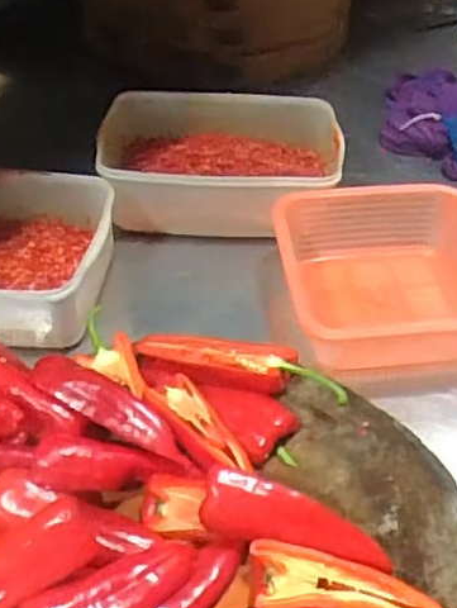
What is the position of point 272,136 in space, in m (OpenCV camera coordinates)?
(0.056, -0.212, 0.927)

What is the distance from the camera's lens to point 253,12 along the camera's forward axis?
1030 millimetres

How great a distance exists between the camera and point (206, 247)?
0.818 metres

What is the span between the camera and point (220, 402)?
0.565m

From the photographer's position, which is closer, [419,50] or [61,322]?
[61,322]

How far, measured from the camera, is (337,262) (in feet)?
2.571

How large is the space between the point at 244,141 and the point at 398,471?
50.9cm

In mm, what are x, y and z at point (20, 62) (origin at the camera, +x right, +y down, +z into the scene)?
(-329, -382, 1180)

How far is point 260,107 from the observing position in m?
0.903

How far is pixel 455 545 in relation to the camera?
1.567 ft

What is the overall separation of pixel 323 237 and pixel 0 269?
337 millimetres

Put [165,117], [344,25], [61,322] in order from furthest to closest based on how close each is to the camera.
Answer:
1. [344,25]
2. [165,117]
3. [61,322]

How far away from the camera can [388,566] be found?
464 mm

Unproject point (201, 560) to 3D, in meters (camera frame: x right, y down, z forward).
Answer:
(-0.017, 0.167, 0.473)

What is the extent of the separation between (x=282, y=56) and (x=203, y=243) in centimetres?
43.5

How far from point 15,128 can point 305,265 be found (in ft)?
2.217

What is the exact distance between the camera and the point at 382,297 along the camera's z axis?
738 mm

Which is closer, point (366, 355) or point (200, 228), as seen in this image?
point (366, 355)

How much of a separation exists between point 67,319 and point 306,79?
0.646 m

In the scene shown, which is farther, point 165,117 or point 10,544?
point 165,117

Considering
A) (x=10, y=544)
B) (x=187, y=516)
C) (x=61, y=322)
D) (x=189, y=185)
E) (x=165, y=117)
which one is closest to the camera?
(x=10, y=544)

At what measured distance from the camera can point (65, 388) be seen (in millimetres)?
525

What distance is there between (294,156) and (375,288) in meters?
0.233
